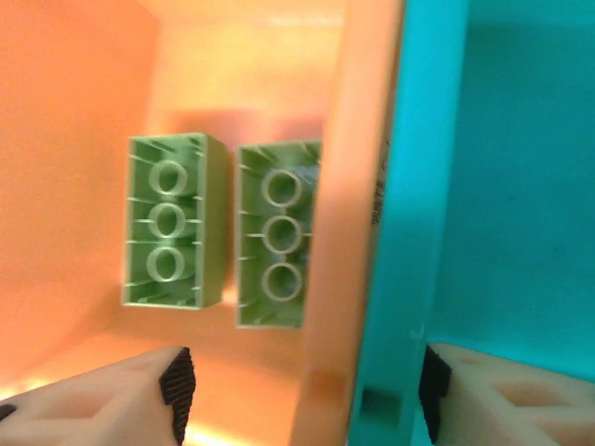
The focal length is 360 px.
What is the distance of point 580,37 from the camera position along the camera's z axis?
12.3 centimetres

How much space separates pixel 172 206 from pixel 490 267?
0.116m

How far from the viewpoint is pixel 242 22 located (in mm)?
154

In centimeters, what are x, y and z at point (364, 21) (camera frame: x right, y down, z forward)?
(1.2, -3.6, 6.5)

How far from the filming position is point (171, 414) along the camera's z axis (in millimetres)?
80

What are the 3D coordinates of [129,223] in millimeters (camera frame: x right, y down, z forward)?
(-64, 0, 135)

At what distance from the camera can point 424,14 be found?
0.202ft

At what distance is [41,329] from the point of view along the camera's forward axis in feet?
0.442

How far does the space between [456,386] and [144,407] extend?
60mm

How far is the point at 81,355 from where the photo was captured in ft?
0.464

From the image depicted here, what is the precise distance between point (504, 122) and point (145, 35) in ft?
0.501

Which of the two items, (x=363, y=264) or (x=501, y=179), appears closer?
(x=363, y=264)

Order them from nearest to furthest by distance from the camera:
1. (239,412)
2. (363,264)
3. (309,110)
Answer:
1. (363,264)
2. (239,412)
3. (309,110)

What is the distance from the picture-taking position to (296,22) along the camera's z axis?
0.148 metres

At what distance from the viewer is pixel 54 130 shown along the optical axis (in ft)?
0.435

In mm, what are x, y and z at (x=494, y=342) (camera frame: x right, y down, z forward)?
(67, 42, 125)

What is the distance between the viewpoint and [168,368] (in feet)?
0.255

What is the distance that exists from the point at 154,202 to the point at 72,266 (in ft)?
0.144

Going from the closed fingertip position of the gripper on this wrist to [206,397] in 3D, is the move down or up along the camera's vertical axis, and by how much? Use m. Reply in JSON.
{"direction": "down", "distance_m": 0.024}

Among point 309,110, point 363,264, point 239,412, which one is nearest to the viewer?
point 363,264

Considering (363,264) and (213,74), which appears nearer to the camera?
(363,264)

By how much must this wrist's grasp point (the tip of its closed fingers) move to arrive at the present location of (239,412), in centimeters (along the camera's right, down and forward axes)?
(-2.1, 2.6, 2.5)

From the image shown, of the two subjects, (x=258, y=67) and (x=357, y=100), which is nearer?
(x=357, y=100)

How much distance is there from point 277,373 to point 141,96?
0.440 feet

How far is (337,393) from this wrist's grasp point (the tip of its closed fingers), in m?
0.031

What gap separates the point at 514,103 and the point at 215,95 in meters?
0.117

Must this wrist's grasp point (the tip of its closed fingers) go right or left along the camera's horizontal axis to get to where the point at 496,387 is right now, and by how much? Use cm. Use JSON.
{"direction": "right", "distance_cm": 3.6}
